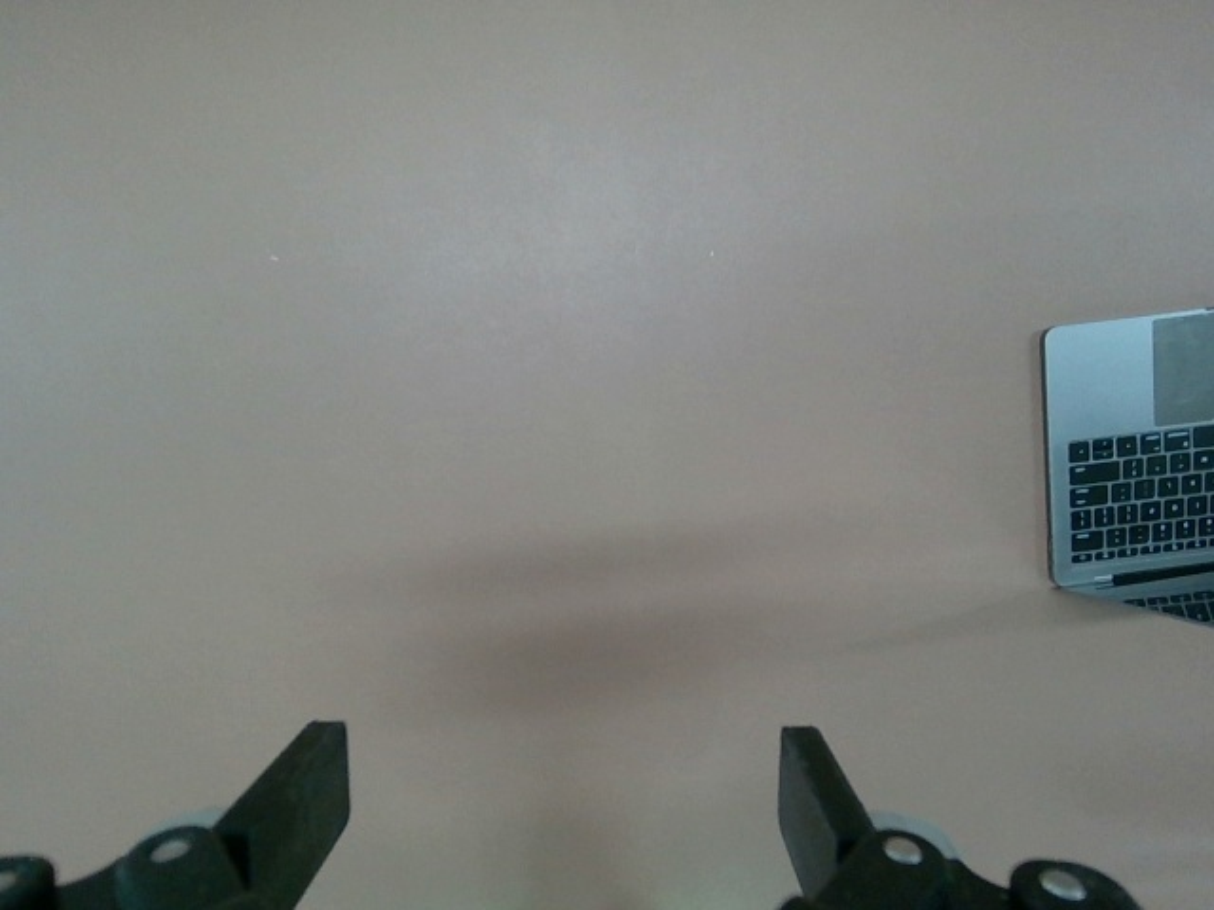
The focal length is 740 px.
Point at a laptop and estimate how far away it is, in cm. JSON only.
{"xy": [1127, 383], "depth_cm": 57.1}
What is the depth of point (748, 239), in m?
0.555
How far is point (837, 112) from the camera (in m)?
0.543
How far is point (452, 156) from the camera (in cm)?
54.1
